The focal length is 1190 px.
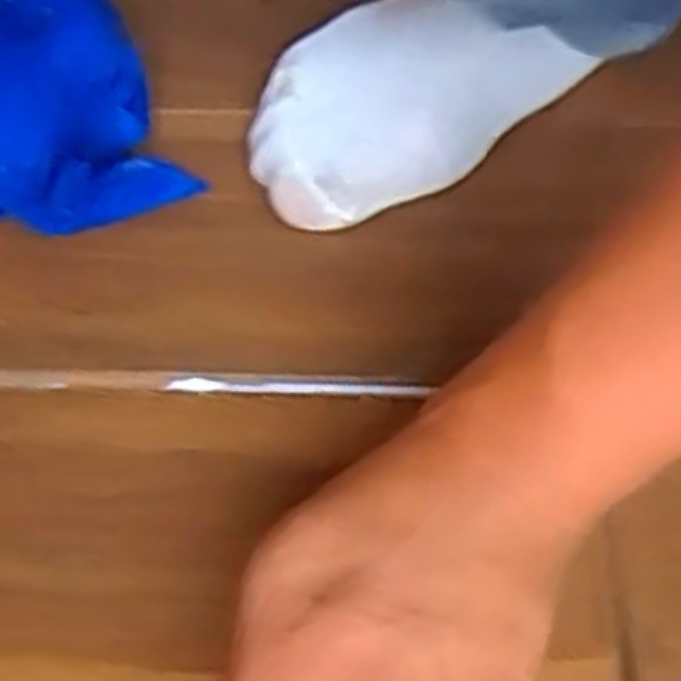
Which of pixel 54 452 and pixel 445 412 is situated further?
pixel 54 452

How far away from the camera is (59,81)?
479 mm

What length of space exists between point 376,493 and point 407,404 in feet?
0.262

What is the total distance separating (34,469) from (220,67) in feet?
0.761

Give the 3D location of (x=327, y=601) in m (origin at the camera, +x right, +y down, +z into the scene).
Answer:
(-0.004, 0.074, 0.332)

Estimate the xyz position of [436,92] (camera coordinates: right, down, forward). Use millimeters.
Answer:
(38, -100, 491)

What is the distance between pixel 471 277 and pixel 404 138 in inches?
2.55

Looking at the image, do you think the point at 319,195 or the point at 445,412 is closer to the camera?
the point at 445,412

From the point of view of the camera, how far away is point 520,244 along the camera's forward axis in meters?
0.483

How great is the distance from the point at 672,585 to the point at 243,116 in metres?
0.280

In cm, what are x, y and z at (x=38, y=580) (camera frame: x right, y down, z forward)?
(-10.0, 7.9, 38.3)

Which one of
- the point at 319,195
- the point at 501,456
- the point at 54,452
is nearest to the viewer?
the point at 501,456

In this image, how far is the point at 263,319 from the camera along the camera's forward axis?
18.65 inches

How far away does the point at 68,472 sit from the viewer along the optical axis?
0.416 metres

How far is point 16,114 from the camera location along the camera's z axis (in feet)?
1.548

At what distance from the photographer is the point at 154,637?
1.221 ft

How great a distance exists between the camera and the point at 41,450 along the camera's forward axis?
42.3 centimetres

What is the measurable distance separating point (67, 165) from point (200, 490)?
0.147 m

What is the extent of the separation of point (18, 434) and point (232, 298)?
0.105m

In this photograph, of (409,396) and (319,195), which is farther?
(319,195)

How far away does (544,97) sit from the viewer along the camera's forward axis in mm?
521

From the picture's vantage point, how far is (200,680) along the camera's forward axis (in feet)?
1.194

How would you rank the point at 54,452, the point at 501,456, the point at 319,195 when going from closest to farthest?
the point at 501,456 → the point at 54,452 → the point at 319,195
